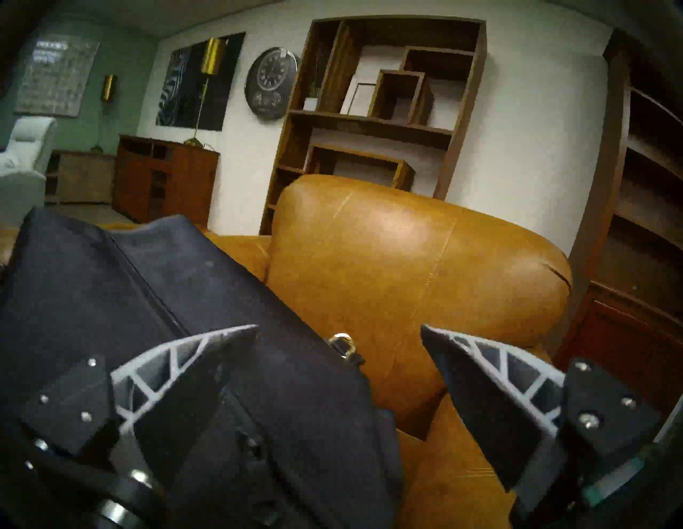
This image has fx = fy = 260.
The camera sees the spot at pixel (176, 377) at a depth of 6.7 cm.
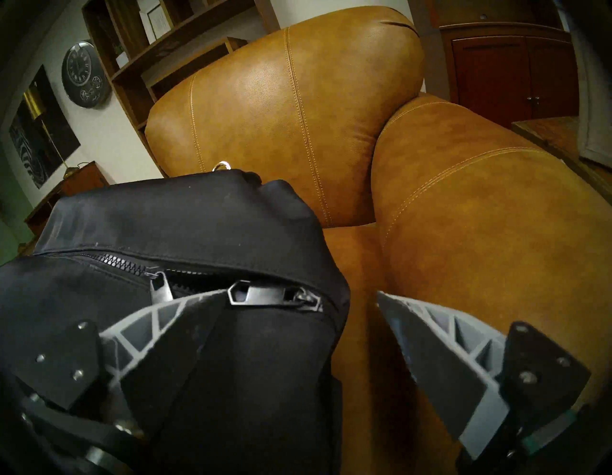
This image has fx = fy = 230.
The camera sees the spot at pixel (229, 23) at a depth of 121.5 cm.
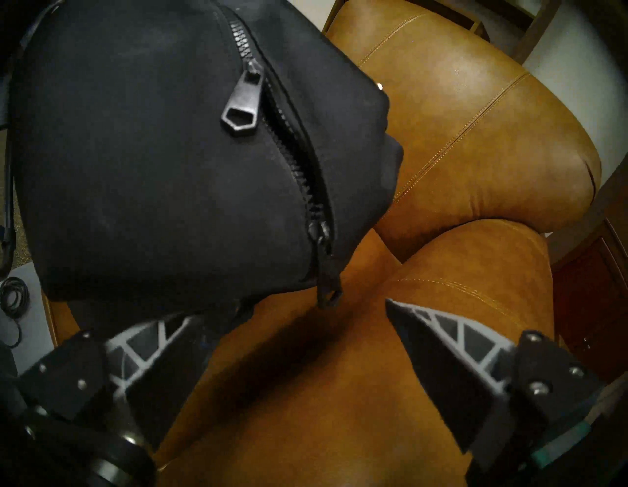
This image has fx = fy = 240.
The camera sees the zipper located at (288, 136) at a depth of 10.5 cm.
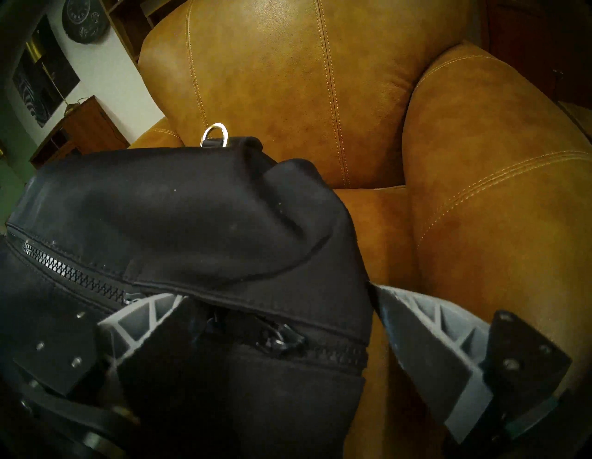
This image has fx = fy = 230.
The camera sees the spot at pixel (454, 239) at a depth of 18.7 cm.
